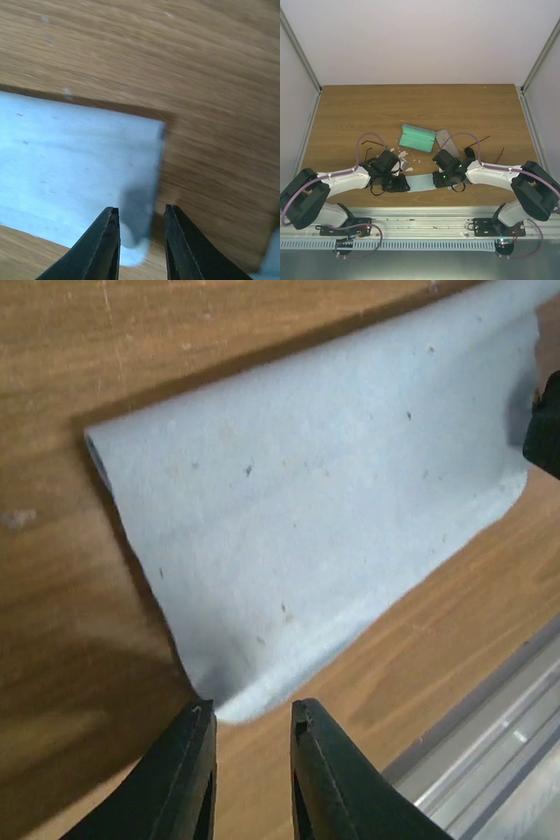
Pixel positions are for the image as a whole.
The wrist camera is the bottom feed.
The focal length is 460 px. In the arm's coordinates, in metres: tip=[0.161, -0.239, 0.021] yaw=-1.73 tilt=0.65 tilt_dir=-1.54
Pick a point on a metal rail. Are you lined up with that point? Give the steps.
Metal rail: pixel (532, 724)
Going straight down, the gripper lands at: (225, 703)
Error right in the picture ≈ 0.198 m
Error up in the picture ≈ -0.102 m
Picture right, in the arm's axes = (cos(yaw), sin(yaw)) = (cos(-1.73), sin(-1.73)) = (-0.159, -0.987)
Picture up, in the arm's axes = (-sin(yaw), cos(yaw)) = (0.987, -0.159)
Move = error right * picture right + error up * picture up = 0.198 * (-0.159, -0.987) + (-0.102) * (0.987, -0.159) = (-0.132, -0.179) m
Goal = tip + move = (0.161, -0.239) + (-0.132, -0.179) = (0.029, -0.418) m
Length of the move = sqrt((-0.132)^2 + (-0.179)^2) = 0.222 m
Lined up (within 0.02 m)? 0.222 >= 0.02, so no
